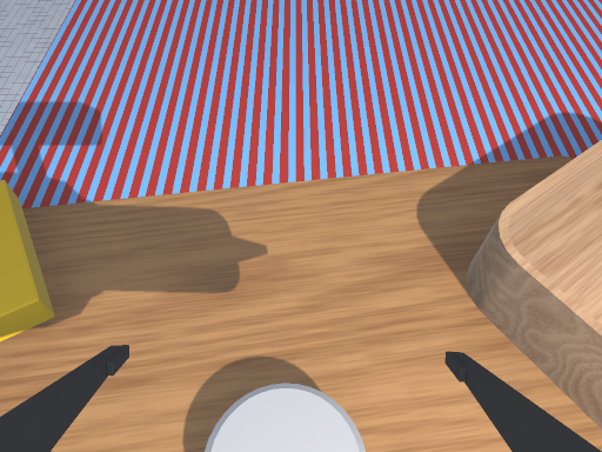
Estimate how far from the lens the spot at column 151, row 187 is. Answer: 382mm
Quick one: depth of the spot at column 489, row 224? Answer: 365mm
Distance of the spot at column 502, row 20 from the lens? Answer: 548mm
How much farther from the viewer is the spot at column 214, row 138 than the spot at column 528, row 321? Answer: 135mm
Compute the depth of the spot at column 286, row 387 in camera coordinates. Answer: 252mm
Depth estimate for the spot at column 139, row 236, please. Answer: 352mm
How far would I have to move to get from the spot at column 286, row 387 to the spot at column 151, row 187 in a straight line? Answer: 213mm
